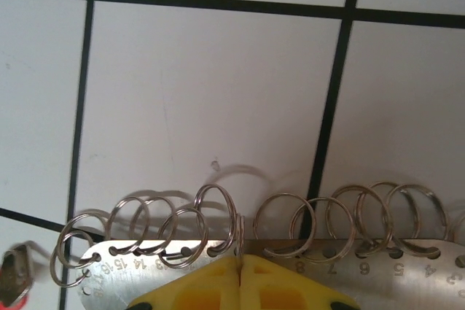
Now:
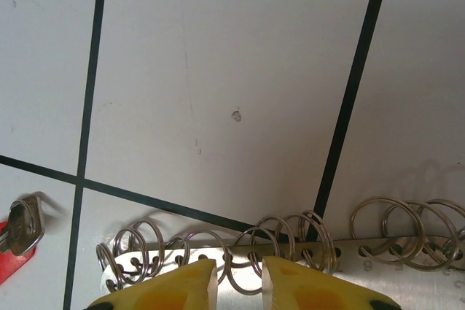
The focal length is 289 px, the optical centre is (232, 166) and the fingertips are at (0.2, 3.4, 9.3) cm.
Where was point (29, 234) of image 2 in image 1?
[20, 284]
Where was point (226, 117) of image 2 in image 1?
[205, 166]
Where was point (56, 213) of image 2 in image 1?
[47, 261]
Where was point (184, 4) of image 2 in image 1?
[162, 62]
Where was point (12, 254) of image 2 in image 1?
[2, 305]
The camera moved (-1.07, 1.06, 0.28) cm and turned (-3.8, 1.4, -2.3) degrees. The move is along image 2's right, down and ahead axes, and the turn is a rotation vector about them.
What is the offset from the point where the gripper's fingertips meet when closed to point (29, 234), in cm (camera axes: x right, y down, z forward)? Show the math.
In image 1: (20, 284)
Lens distortion: small
With the camera's turn undone = (20, 284) rotated by (3.8, -1.4, 2.3) degrees = (10, 256)
Shift in y = 256 - 234 = 22 px
Pixels from centre = 256 - 166 = 90 px
Depth = (focal length × move down - pixels from centre × move ahead) / shift = (289 × 1.06 - 90 × 0.28) / 22 = (306.34 - 25.2) / 22 = 281.14 / 22 = 12.8 cm
Right of the camera = (x - centre x) × depth / focal length = (29 - 232) × 12.8 / 289 = -9.0 cm
Down from the camera = (y - centre y) × depth / focal length = (234 - 166) × 12.8 / 289 = 3.0 cm
From the fingertips = (right, down, depth) - fingertips = (-9.0, 3.0, 12.8) - (0.2, 3.4, 9.3) = (-9.2, -0.4, 3.5) cm
If I closed now, would that point be between the fingertips? no
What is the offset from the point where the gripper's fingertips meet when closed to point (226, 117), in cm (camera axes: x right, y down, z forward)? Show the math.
In image 1: (205, 166)
Lens distortion: small
With the camera's turn undone = (205, 166) rotated by (3.8, -1.4, 2.3) degrees = (198, 146)
Shift in y = 146 - 117 = 29 px
Pixels from centre = 146 - 166 = -20 px
Depth = (focal length × move down - pixels from centre × move ahead) / shift = (289 × 1.06 - (-20) × 0.28) / 29 = (306.34 - (-5.6)) / 29 = 311.94 / 29 = 10.8 cm
Right of the camera = (x - centre x) × depth / focal length = (226 - 232) × 10.8 / 289 = -0.2 cm
Down from the camera = (y - centre y) × depth / focal length = (117 - 166) × 10.8 / 289 = -1.8 cm
From the fingertips = (right, down, depth) - fingertips = (-0.2, -1.8, 10.8) - (0.2, 3.4, 9.3) = (-0.4, -5.2, 1.5) cm
If I closed now, would that point be between the fingertips? no
